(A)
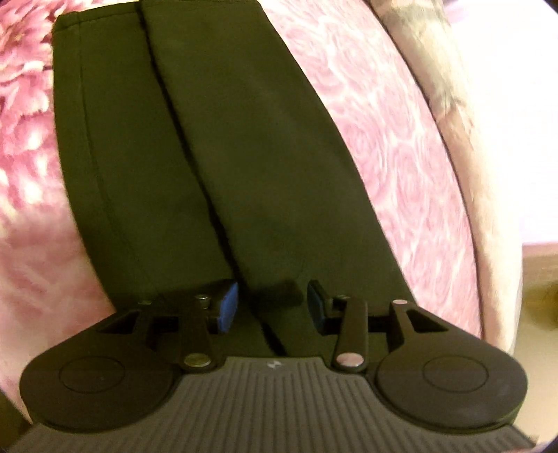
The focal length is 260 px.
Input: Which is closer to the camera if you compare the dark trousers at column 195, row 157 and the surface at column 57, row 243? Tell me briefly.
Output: Going with the surface at column 57, row 243.
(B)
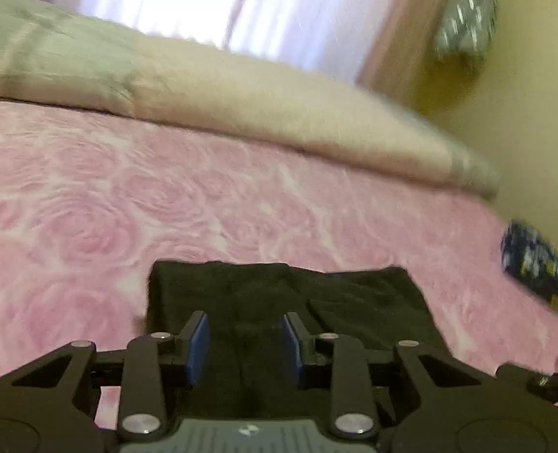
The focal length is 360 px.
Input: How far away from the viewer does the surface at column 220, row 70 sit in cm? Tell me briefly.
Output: Around 74.6 centimetres.
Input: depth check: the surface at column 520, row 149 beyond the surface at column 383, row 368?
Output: yes
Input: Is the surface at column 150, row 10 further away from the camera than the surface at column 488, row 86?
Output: no
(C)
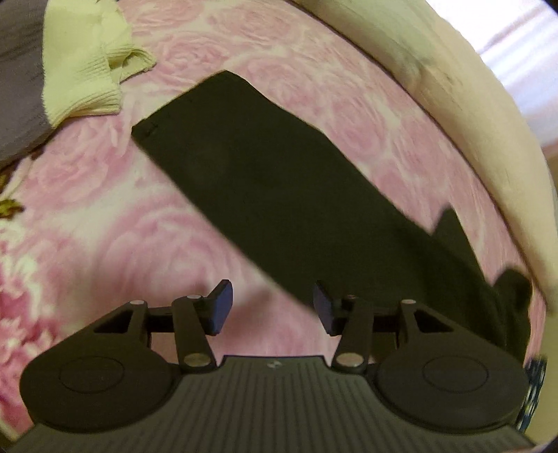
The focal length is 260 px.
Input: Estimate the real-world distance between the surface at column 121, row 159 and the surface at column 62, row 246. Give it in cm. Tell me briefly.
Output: About 8.8 centimetres apart.
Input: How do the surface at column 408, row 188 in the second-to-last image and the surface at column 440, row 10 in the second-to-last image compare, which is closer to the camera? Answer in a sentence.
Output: That's the surface at column 408, row 188 in the second-to-last image.
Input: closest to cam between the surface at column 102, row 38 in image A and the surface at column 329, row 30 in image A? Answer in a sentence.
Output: The surface at column 102, row 38 in image A sits closer.
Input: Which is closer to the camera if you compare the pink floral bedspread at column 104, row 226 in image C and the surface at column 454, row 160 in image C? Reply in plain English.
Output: The pink floral bedspread at column 104, row 226 in image C, by the look of it.
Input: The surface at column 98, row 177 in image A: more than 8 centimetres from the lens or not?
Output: yes
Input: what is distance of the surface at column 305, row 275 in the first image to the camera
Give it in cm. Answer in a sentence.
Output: I'd say 17.2 centimetres.
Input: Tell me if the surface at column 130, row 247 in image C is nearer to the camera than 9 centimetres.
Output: no
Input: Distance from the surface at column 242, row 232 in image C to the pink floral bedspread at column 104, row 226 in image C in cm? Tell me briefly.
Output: Close to 11.3 centimetres.
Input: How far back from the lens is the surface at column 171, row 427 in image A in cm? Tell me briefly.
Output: Around 3.7 centimetres.
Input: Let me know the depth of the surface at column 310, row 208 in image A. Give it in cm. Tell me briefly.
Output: Roughly 18.1 centimetres.
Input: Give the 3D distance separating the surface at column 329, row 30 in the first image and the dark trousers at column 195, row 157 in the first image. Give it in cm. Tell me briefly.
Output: Close to 28.2 centimetres.
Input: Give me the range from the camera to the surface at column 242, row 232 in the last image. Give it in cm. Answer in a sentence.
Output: I'd estimate 21.6 centimetres.
